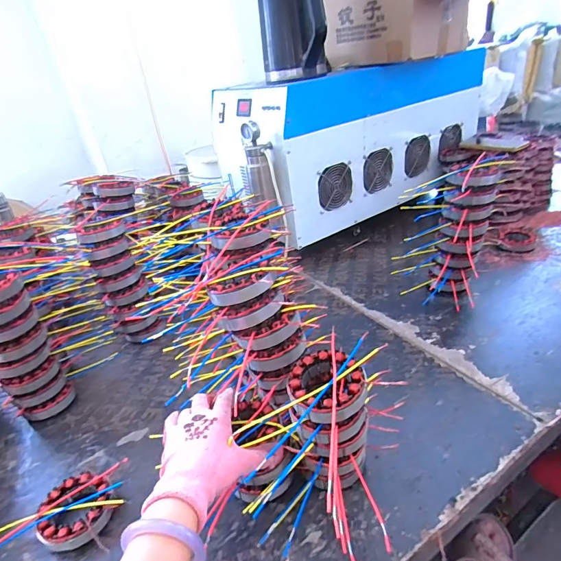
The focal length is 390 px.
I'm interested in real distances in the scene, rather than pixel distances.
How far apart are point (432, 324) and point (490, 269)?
242 millimetres

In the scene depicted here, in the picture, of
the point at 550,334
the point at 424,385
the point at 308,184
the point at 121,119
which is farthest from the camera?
the point at 121,119

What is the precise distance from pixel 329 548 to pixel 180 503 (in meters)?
0.202

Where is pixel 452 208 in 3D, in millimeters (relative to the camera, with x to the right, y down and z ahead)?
(329, -137, 737)

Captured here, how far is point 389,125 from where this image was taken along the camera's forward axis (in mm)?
1013

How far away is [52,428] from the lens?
632mm

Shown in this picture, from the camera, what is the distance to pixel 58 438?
61.0cm

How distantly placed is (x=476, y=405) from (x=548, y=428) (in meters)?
0.088

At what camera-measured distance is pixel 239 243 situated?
1.691 ft

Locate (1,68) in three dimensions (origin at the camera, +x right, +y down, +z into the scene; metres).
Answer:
(-1.152, -0.873, 1.602)

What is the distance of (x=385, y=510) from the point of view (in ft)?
1.484

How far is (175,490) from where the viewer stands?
0.330 meters

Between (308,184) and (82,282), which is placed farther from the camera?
(308,184)

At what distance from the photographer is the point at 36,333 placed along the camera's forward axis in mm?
603

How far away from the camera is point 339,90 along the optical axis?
2.956ft

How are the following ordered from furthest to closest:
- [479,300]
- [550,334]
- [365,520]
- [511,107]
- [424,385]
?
[511,107]
[479,300]
[550,334]
[424,385]
[365,520]

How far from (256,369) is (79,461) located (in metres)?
0.303

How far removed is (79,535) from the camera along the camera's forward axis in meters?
0.442

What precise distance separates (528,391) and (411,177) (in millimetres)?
728

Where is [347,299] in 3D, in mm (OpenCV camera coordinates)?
(145, 41, 832)

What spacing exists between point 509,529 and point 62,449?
2.750ft

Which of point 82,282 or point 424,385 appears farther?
point 82,282
